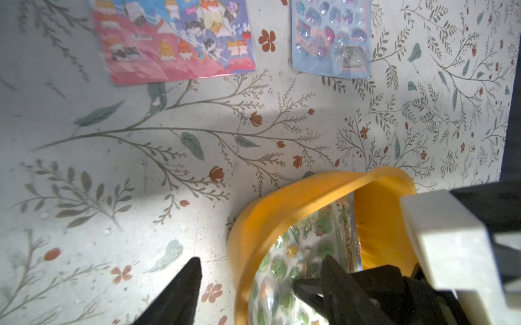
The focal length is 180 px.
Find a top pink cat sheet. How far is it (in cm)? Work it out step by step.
Pixel: (165, 39)
Endpoints: (101, 43), (250, 32)
Size in the image = √((250 - 101)² + (43 - 32)²) = 149 px
True size ≈ 9.5 cm
Depth = focal length × true size / size in the image = 180 × 9.5 / 149 = 11.5 cm
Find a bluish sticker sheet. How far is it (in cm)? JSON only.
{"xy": [332, 24], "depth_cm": 17.4}
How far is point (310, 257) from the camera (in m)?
0.16
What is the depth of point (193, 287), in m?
0.09
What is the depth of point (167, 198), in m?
0.13
